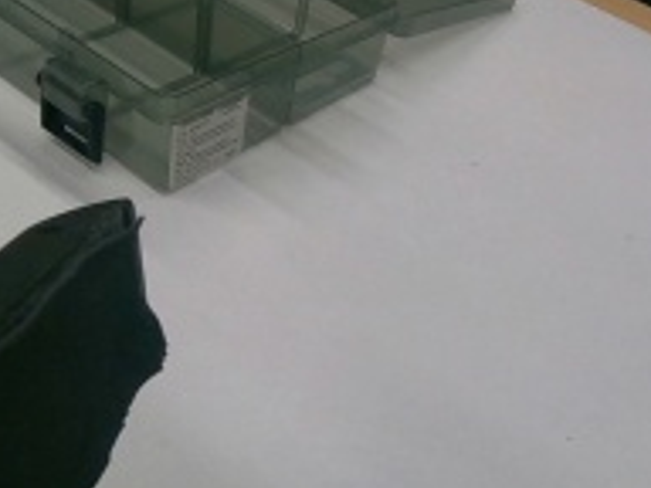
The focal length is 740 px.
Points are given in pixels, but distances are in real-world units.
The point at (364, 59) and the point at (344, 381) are 6.0 inches apart.
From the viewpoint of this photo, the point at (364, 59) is 12.4 inches away.
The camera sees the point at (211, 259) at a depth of 9.7 inches.
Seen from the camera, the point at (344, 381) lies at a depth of 8.7 inches.
